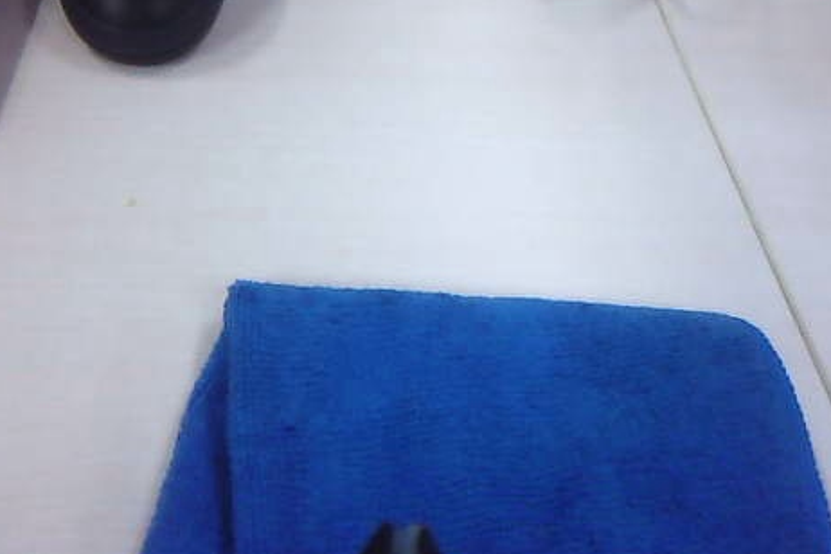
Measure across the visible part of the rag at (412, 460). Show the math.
Actual size ≈ 16.8 cm
Edge pixels: (171, 460), (815, 460)
Apparent size = 815 − 171 = 644 px
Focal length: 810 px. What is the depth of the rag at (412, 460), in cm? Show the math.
Depth = focal length × actual size ÷ apparent size = 810 × 16.8 ÷ 644 = 21.1 cm
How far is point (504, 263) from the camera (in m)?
0.27
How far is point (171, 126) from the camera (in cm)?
28.0
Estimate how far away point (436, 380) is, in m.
0.22
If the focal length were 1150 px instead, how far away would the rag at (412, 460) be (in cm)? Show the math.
Depth = focal length × actual size ÷ apparent size = 1150 × 16.8 ÷ 644 = 30.0 cm
